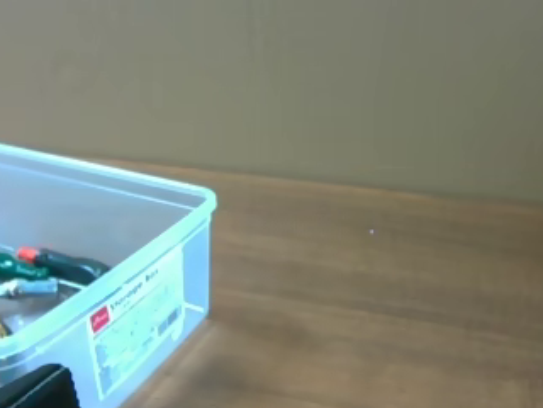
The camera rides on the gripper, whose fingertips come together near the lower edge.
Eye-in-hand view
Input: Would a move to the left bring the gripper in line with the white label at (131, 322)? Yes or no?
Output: Yes
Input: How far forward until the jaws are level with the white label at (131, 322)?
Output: 7.0 inches along the approach axis.
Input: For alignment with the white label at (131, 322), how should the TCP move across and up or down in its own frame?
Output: The gripper should go 4.8 inches left and 4.8 inches down.
